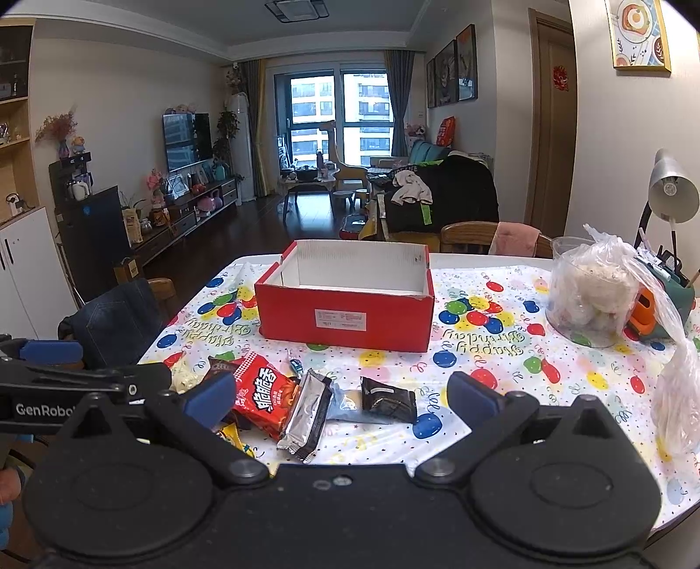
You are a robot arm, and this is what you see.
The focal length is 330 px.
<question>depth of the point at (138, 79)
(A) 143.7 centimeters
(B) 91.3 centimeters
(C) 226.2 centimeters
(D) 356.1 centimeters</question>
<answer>(C)</answer>
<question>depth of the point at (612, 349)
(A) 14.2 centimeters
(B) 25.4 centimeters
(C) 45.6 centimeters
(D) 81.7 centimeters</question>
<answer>(C)</answer>
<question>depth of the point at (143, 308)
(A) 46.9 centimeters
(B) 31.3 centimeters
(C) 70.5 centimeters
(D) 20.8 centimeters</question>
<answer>(C)</answer>
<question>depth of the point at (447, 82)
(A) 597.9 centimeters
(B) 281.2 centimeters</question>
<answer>(B)</answer>
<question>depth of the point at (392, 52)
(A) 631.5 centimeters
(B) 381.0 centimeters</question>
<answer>(B)</answer>
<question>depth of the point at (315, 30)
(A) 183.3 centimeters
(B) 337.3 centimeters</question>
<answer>(B)</answer>
